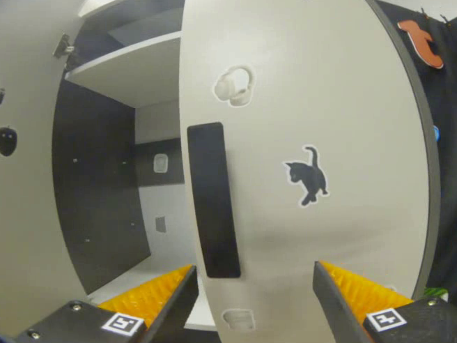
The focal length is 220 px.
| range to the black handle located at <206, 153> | 16.5 centimetres |
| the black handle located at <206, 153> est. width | 2.9 centimetres |
